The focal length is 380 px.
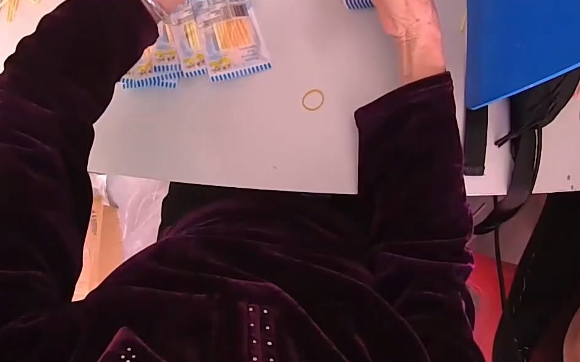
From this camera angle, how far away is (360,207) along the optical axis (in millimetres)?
374

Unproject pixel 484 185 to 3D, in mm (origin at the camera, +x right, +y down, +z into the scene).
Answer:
(206, 13, 365)

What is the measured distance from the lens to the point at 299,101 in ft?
1.246

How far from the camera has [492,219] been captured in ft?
1.415

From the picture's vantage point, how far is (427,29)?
0.288 m

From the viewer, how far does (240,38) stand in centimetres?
37.4

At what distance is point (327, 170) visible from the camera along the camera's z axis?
37.5cm

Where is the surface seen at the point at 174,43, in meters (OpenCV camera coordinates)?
(-0.119, -0.143, 0.364)

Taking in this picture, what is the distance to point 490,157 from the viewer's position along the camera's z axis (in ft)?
1.200

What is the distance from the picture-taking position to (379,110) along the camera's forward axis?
33.1cm

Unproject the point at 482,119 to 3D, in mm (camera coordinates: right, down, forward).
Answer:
(205, -54, 360)

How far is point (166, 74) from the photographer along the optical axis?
37.0 centimetres
